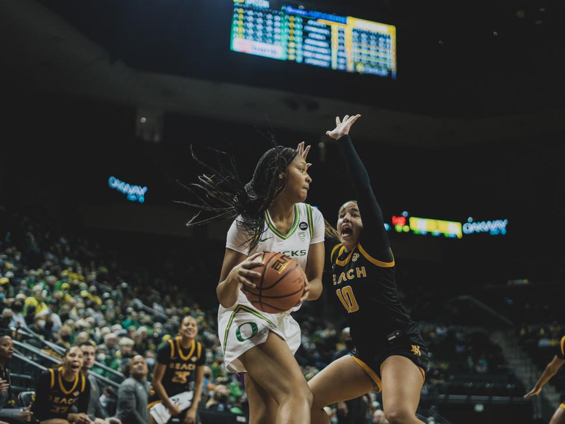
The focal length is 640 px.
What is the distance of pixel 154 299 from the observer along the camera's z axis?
17487mm

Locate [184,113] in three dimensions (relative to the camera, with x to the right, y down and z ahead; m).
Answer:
(-3.15, -3.15, 20.67)

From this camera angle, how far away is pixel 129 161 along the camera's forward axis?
21.1 meters

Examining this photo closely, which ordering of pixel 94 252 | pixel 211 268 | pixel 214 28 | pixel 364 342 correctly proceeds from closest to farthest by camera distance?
pixel 364 342, pixel 214 28, pixel 94 252, pixel 211 268

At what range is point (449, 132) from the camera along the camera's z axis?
858 inches

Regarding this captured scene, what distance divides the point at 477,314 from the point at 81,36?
15388 millimetres

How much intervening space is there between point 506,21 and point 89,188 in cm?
1410

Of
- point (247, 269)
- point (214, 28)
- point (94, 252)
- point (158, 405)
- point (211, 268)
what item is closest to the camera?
point (247, 269)

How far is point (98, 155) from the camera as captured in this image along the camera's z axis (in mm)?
20288

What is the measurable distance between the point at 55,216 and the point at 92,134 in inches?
115

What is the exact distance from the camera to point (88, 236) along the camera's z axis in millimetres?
20768

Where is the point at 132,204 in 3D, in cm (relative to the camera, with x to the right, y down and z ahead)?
(-526, -26, 2270)

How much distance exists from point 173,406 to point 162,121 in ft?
48.0

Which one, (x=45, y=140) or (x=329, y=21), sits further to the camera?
(x=45, y=140)

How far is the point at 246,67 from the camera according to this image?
16556 millimetres

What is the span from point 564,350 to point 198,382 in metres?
4.14

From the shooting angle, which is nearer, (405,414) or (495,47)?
(405,414)

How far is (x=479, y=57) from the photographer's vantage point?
1945 centimetres

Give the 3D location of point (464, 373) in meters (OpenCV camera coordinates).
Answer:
(4.90, 4.34, 17.18)

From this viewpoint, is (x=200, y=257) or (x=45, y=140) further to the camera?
(x=200, y=257)

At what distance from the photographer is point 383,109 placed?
19.2 m

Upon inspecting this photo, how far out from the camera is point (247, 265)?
3.38m

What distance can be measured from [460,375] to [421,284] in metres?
8.82
